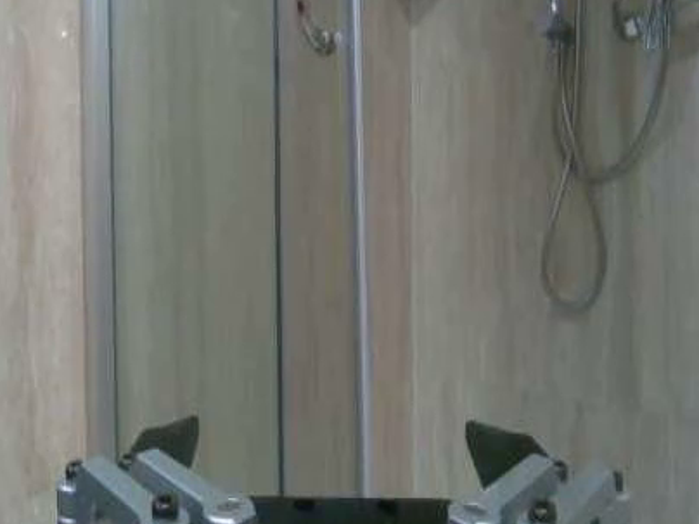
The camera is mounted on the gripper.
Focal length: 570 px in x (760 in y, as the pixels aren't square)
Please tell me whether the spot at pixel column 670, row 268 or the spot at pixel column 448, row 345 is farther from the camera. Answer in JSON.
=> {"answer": "spot at pixel column 448, row 345"}
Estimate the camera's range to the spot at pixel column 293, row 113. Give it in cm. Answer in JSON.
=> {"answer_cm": 57.4}
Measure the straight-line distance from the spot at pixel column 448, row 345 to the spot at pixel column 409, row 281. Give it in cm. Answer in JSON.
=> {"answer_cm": 15.5}
